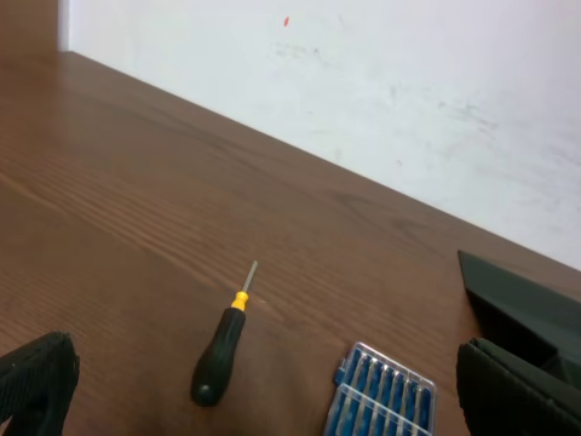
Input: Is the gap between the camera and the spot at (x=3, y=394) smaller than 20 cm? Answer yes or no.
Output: Yes
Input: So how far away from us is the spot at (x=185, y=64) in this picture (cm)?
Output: The spot at (x=185, y=64) sits 61 cm from the camera.
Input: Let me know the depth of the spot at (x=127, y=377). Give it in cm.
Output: The spot at (x=127, y=377) appears at a camera distance of 25 cm.
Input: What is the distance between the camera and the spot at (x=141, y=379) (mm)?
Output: The z-distance from the camera to the spot at (x=141, y=379) is 250 mm.
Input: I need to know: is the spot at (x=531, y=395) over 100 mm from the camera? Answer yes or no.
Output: No
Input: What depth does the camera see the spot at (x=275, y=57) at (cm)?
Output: From the lens, the spot at (x=275, y=57) is about 56 cm away.
